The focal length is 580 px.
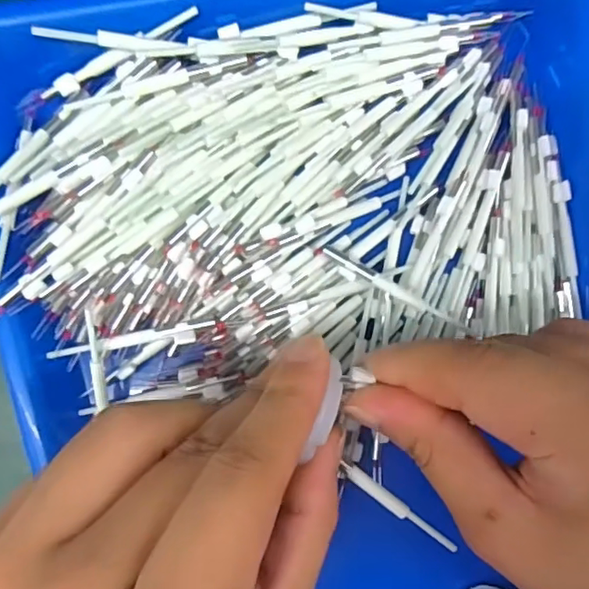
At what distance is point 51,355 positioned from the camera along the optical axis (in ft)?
0.76

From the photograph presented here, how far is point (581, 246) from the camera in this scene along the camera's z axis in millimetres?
244

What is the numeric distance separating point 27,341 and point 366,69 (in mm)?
167

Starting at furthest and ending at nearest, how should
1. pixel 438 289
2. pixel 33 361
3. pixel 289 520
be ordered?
1. pixel 438 289
2. pixel 33 361
3. pixel 289 520

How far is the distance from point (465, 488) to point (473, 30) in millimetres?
184

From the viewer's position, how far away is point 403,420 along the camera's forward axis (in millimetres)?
171

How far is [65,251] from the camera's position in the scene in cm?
22.3

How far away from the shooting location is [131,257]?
0.23 m

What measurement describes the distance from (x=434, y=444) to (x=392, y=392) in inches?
0.79

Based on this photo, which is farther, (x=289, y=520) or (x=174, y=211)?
(x=174, y=211)

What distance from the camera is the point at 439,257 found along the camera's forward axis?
24.7 centimetres

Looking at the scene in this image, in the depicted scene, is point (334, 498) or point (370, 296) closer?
point (334, 498)

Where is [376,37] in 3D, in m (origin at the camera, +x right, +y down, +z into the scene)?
(0.033, -0.096, 0.244)

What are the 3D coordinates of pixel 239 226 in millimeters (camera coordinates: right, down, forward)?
(-20, -24, 236)

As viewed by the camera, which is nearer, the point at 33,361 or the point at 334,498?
the point at 334,498

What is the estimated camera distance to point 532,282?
0.25m

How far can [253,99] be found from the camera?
9.38 inches

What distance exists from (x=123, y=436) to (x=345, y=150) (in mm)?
148

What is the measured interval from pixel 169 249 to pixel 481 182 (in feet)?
0.43

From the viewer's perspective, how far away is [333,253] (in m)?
0.24

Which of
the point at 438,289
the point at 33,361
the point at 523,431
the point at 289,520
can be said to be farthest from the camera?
the point at 438,289

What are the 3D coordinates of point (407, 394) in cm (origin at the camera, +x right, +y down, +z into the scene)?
(3.5, 3.1, 17.2)

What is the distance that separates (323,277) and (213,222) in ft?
0.16
